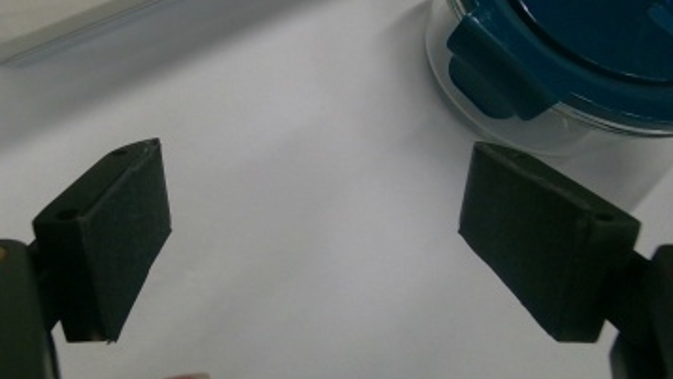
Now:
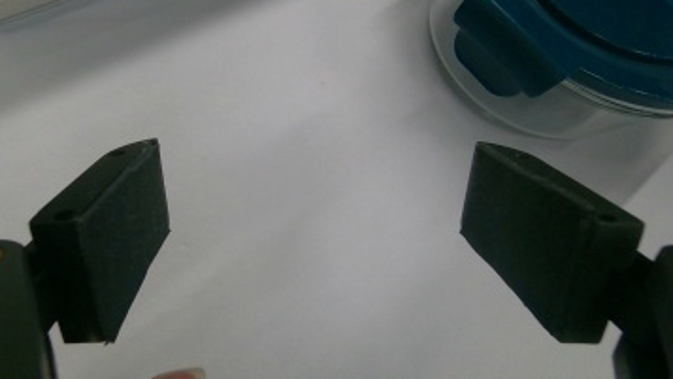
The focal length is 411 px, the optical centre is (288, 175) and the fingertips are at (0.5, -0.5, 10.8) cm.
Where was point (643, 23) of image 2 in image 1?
[632, 45]
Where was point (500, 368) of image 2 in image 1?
[504, 377]
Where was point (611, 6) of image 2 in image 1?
[600, 29]
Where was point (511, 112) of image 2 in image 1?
[507, 130]
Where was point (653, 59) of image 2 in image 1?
[643, 81]
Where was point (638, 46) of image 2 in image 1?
[628, 68]
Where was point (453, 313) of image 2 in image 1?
[456, 321]
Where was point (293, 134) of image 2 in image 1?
[293, 152]
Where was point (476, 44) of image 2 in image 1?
[469, 69]
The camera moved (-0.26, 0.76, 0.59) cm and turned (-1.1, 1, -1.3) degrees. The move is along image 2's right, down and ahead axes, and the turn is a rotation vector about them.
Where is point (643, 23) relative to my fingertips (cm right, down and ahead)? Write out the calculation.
In image 1: (632, 45)
Lens distortion: small
Without the rotation = (632, 45) rotated by (1.1, -1, 1.3) degrees = (625, 46)
Disparity in y = 46 − 23 = 23 px
Pixels from centre = 46 − 175 = -129 px
Depth = (focal length × move down − pixels from centre × move ahead) / disparity = (411 × 0.76 − (-129) × 0.59) / 23 = (312.36 − (-76.11)) / 23 = 388.47 / 23 = 16.9 cm
Right of the camera ≈ 14.8 cm
Down from the camera ≈ -6.3 cm
From the fingertips = (right, down, depth) − fingertips = (14.8, -6.3, 16.9) − (0.5, -0.5, 10.8) = (14.3, -5.8, 6.1) cm
Between the fingers? no
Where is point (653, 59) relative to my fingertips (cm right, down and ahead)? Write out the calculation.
In image 1: (643, 81)
Lens distortion: small
Without the rotation = (643, 81) rotated by (1.1, -1, 1.3) degrees = (634, 82)
Disparity in y = 82 − 59 = 23 px
Pixels from centre = 82 − 175 = -93 px
Depth = (focal length × move down − pixels from centre × move ahead) / disparity = (411 × 0.76 − (-93) × 0.59) / 23 = (312.36 − (-54.87)) / 23 = 367.23 / 23 = 16.0 cm
Right of the camera ≈ 14.4 cm
Down from the camera ≈ -4.6 cm
From the fingertips = (right, down, depth) − fingertips = (14.4, -4.6, 16.0) − (0.5, -0.5, 10.8) = (13.9, -4.1, 5.2) cm
Between the fingers? no
